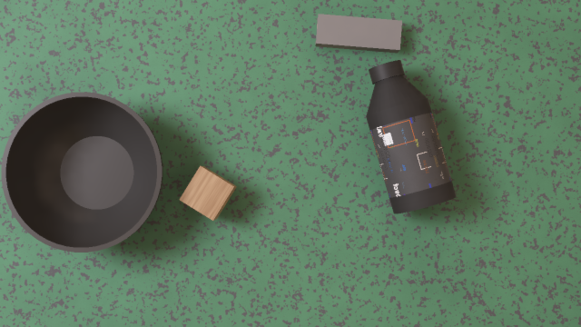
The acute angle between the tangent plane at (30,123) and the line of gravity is 9 degrees.
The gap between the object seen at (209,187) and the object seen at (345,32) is 5.9 inches.
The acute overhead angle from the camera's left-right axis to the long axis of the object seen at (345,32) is 5 degrees.
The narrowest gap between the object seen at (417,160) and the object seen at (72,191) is 7.2 inches.
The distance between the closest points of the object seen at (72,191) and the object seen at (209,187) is 0.7 inches.
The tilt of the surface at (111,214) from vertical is 52 degrees.
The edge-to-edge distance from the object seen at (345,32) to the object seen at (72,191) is 6.6 inches.
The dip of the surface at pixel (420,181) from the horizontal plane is 5 degrees.
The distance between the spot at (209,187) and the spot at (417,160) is 7.2 inches.
